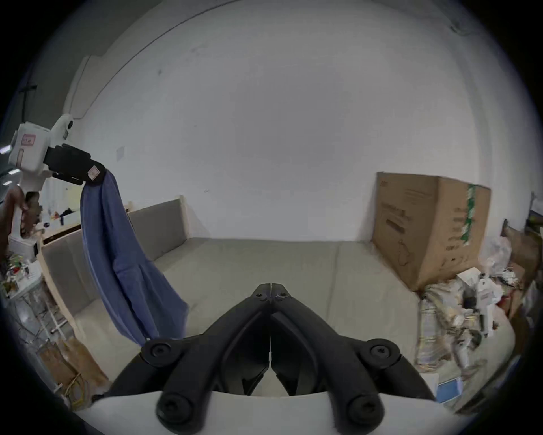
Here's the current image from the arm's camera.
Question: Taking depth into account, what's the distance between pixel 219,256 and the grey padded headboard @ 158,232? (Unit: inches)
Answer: 19.7in

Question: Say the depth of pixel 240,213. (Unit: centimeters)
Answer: 119.1cm

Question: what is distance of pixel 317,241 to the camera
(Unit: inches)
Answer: 43.9in

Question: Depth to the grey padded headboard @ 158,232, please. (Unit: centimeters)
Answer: 95.6cm

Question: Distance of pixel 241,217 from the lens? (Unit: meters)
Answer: 1.197m

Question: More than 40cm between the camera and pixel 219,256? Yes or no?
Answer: yes

